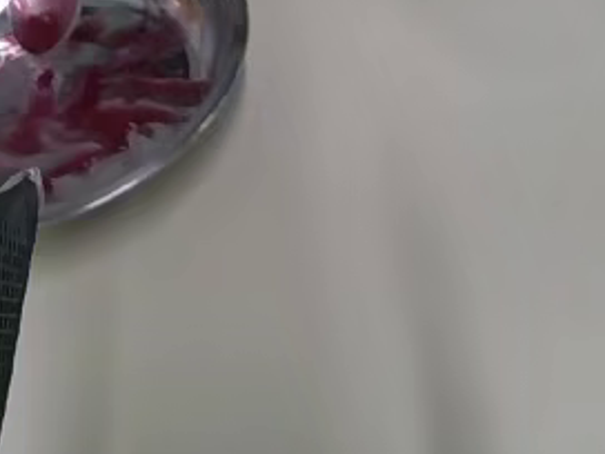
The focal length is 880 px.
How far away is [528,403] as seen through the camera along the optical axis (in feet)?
0.698

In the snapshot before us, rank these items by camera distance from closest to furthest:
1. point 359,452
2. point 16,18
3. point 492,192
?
point 359,452 → point 492,192 → point 16,18

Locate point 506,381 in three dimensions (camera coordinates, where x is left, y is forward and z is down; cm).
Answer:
(-4.8, 21.6, 3.6)

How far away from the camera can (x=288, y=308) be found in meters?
0.234

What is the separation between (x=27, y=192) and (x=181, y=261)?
0.151 metres

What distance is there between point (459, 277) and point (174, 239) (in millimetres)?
79

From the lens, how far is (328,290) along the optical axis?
23.5cm

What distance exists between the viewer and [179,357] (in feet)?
0.752

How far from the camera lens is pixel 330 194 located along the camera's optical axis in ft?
0.828

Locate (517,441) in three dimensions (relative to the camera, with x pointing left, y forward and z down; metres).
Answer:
(-0.048, 0.208, 0.048)

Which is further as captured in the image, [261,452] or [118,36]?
[118,36]

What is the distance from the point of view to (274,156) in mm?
263

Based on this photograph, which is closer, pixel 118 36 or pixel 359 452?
pixel 359 452

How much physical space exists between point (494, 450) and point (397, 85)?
4.54 inches

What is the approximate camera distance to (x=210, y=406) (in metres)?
0.221

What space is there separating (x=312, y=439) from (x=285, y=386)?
1.5 cm

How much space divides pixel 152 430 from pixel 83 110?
0.108m

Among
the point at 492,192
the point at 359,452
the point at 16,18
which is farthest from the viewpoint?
the point at 16,18

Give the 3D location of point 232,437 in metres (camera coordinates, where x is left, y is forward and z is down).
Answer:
(0.017, 0.216, 0.049)

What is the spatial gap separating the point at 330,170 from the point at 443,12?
74mm

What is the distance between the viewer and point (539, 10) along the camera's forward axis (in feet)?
0.932

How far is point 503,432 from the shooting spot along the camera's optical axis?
0.687 feet

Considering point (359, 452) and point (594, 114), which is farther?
point (594, 114)
